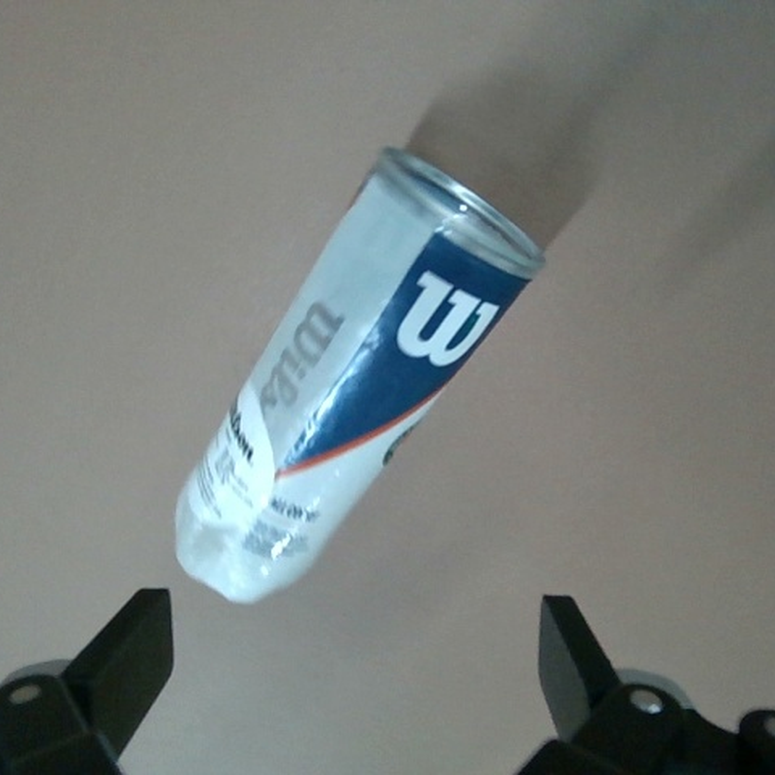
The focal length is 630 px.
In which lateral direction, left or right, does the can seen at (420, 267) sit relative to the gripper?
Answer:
right
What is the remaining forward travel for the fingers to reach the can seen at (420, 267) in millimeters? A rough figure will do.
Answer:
60 mm
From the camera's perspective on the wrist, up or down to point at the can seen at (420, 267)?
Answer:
up
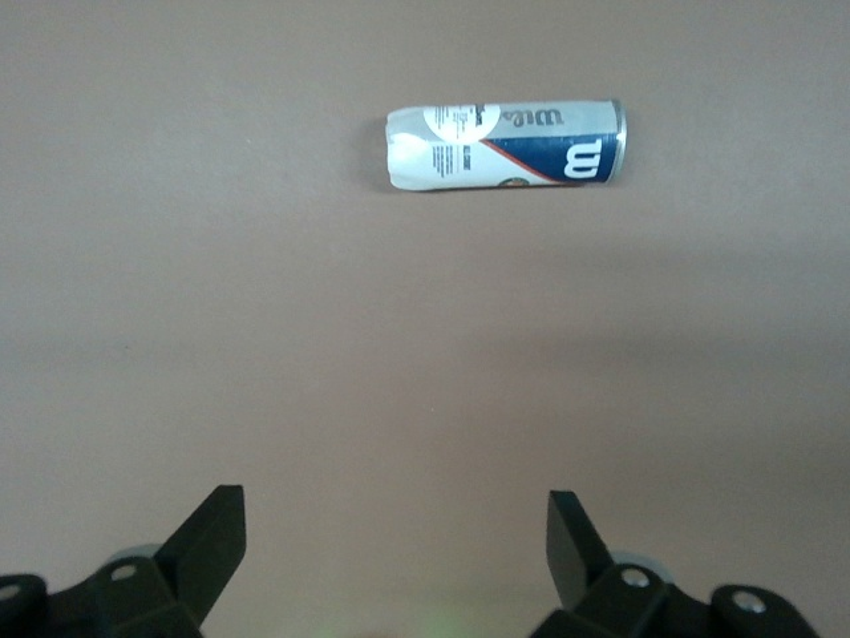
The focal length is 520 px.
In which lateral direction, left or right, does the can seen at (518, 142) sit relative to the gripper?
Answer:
right
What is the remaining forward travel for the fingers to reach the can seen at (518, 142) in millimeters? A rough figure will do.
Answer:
309 mm
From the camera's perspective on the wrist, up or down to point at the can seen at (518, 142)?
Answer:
up
